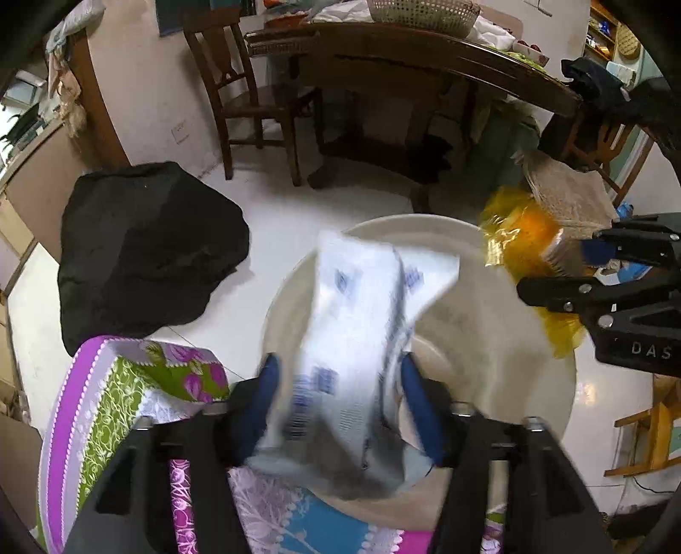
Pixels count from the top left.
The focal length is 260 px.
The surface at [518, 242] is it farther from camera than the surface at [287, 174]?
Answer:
No.
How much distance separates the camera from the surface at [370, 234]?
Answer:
Somewhere near 224 millimetres.
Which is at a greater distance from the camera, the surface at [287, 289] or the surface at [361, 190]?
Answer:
The surface at [361, 190] is the farther one.
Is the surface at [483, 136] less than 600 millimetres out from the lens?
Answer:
No.
